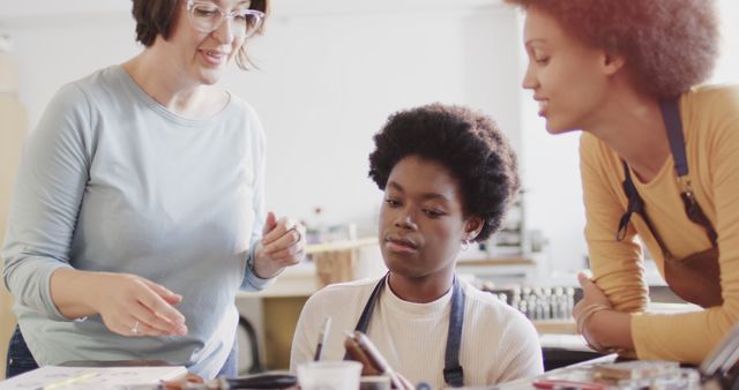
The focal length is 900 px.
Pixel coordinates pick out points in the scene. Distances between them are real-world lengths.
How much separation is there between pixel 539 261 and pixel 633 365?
4.55 m

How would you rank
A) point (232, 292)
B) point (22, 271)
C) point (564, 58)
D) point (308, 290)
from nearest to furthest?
point (564, 58) < point (22, 271) < point (232, 292) < point (308, 290)

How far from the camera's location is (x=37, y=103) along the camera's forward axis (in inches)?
265

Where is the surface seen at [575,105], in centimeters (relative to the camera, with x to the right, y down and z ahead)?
(30, -13, 131)

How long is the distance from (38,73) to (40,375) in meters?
5.80

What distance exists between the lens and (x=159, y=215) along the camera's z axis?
5.94 ft

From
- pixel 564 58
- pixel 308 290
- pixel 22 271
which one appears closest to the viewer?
pixel 564 58

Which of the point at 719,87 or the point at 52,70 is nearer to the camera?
the point at 719,87

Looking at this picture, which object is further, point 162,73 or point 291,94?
point 291,94

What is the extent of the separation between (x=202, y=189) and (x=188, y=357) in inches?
13.7

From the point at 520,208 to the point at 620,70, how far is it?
442 centimetres

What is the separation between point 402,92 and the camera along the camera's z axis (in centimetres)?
651

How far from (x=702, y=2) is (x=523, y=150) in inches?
198

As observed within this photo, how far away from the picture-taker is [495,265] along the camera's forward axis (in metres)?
5.67

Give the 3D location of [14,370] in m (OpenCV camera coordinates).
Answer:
(-0.72, 0.36, 1.83)

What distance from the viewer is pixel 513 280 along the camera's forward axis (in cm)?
562

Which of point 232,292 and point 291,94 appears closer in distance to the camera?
point 232,292

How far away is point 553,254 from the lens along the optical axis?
631cm

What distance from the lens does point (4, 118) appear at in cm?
628

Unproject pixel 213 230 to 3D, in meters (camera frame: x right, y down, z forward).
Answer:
(-0.33, 0.07, 1.88)

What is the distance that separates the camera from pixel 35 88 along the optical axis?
6.74 m

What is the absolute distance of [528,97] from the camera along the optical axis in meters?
6.32

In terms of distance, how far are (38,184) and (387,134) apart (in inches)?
27.4
